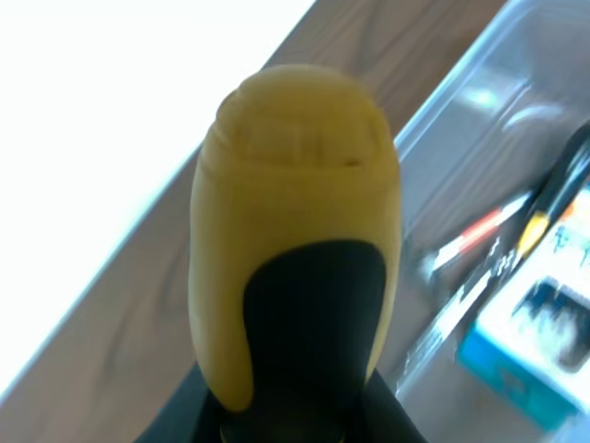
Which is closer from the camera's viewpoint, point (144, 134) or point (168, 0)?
point (168, 0)

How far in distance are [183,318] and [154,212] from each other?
0.128 m

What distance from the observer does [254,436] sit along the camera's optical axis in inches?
2.80

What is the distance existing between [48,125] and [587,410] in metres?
0.441

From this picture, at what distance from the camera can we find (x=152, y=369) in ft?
1.351

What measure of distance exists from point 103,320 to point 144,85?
0.244 meters

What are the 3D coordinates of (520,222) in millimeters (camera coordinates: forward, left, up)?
(320, -166, 0)

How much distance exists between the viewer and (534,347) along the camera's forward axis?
275mm

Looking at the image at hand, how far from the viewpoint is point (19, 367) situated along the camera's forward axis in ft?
1.577

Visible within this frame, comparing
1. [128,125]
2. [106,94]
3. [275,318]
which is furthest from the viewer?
[128,125]

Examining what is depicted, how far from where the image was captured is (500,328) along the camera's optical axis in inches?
11.19

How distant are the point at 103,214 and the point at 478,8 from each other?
16.46 inches

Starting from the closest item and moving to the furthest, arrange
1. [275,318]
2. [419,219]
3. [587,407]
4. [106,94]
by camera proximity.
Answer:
1. [275,318]
2. [587,407]
3. [419,219]
4. [106,94]

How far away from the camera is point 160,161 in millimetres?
465

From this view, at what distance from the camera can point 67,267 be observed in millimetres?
460

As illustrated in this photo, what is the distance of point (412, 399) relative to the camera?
31.6 cm

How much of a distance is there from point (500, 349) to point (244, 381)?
0.263 metres

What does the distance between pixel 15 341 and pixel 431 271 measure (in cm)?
44.0

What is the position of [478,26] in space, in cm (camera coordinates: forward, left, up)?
(39.7, -16.7, 17.8)

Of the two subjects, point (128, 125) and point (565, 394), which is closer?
point (565, 394)

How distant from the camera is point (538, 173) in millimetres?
333

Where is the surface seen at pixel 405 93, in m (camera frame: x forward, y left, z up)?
(0.402, -0.102, 0.118)
